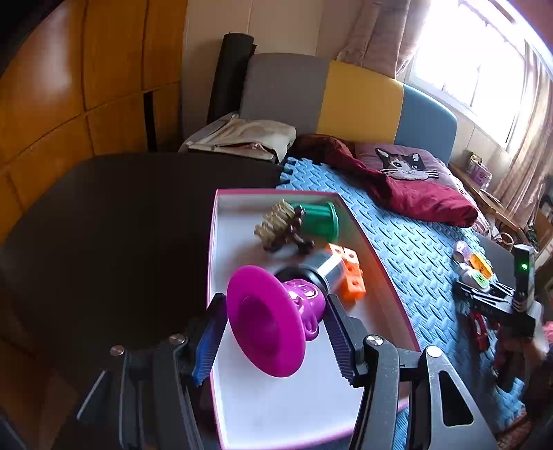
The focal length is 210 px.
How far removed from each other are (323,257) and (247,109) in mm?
935

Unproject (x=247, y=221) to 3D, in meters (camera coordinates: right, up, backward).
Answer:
(-0.037, 0.027, -0.289)

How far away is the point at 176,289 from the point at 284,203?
6.09 inches

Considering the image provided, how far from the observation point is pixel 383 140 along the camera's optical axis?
82.0 centimetres

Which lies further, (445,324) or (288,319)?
(445,324)

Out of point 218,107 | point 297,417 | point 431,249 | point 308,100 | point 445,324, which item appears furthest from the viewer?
point 218,107

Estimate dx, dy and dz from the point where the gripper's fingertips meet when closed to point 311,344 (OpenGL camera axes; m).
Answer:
(0.035, -0.062, -0.051)

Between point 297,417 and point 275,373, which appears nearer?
point 275,373

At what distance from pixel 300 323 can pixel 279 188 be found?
1.026 ft

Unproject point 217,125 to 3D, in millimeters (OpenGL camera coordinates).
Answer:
(-221, 453, -721)

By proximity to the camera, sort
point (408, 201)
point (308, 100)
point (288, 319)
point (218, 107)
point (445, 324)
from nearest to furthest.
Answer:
point (288, 319) < point (445, 324) < point (408, 201) < point (308, 100) < point (218, 107)

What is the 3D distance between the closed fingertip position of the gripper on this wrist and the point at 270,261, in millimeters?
115

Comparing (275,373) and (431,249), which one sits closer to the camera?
(275,373)

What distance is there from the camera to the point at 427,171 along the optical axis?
626 millimetres

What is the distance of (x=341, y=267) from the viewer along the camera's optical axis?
0.202 metres

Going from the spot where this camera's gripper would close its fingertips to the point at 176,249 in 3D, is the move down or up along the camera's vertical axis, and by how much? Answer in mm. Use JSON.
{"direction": "up", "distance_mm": 24}

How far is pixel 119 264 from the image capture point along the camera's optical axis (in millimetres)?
227

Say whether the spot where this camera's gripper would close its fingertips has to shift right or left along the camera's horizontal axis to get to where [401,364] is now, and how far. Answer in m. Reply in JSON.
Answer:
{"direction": "right", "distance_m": 0.049}

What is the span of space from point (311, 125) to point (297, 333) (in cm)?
97.4

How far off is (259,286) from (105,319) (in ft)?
0.704

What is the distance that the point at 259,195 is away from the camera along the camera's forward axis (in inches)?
11.72

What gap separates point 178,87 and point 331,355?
58.16 inches

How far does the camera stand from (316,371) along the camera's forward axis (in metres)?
0.162

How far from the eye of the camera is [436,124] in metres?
0.707

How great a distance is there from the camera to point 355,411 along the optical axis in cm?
13.4

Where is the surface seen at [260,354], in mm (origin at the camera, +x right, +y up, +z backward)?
(-7, -58, -98)

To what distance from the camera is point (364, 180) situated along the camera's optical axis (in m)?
0.422
